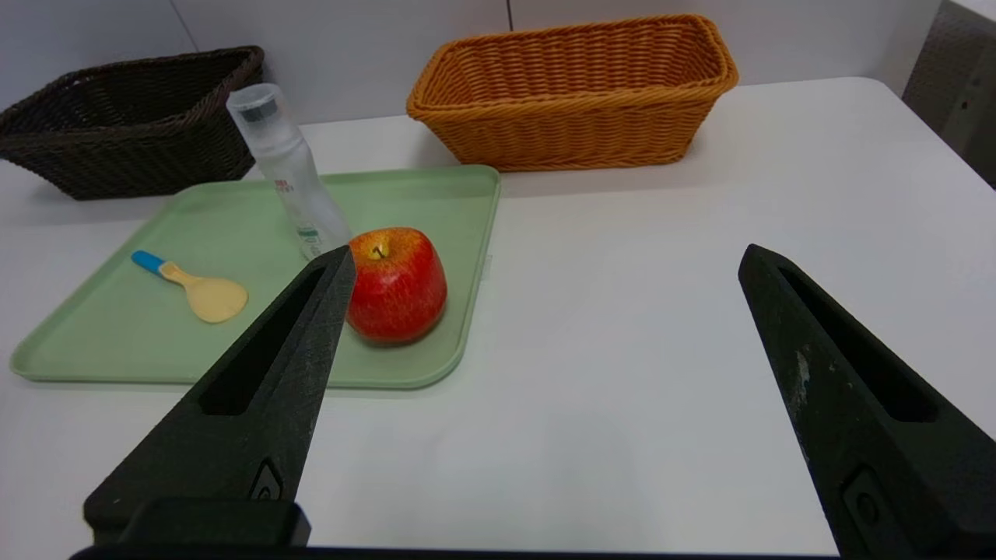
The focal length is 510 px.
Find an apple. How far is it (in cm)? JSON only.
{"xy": [396, 284], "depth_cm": 31.6}
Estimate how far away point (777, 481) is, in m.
0.26
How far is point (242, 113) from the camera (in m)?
0.35
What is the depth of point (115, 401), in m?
0.37
